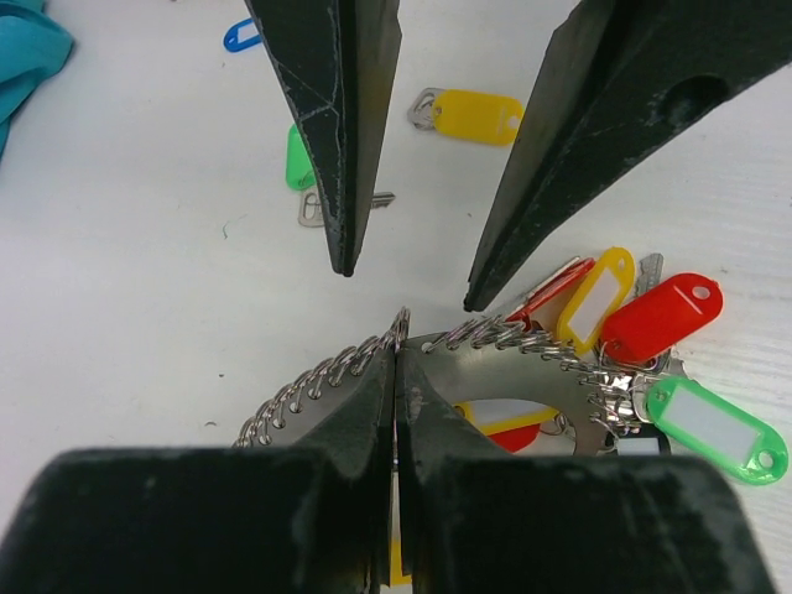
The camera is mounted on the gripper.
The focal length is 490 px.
Question: Scanning the camera image from right to left, does the yellow tag near [488, 118] show up earlier than the gripper?
Options: yes | no
Answer: yes

Question: Would a small move of the gripper to the camera's right take it farther from the green-tagged key near [301, 178]?
Options: no | yes
Answer: yes

Question: Measuring each object's horizontal distance from the right edge of the image, which is farther, the green-tagged key near [301, 178] or the yellow tag near [488, 118]?
Options: the green-tagged key | the yellow tag
Answer: the green-tagged key

